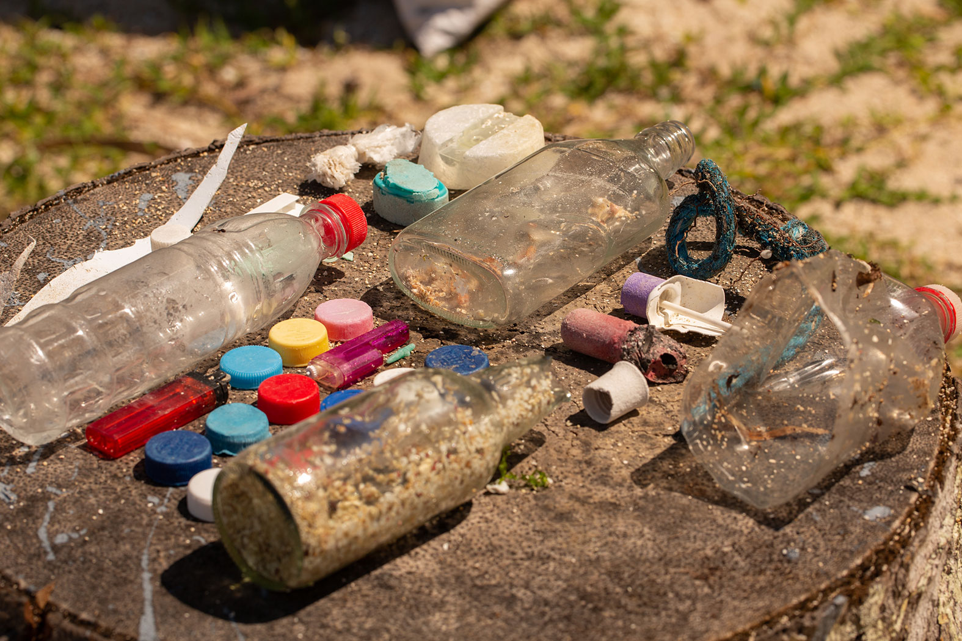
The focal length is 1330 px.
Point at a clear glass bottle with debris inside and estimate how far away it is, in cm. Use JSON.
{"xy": [372, 467], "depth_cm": 56.0}
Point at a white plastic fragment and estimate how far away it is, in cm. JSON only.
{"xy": [140, 244], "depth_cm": 76.8}
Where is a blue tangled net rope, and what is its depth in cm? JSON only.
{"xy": [732, 220], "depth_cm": 74.7}
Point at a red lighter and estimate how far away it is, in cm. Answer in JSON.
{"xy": [157, 412], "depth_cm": 63.5}
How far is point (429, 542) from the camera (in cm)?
59.1
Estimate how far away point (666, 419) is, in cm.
66.0
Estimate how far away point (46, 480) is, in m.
0.611
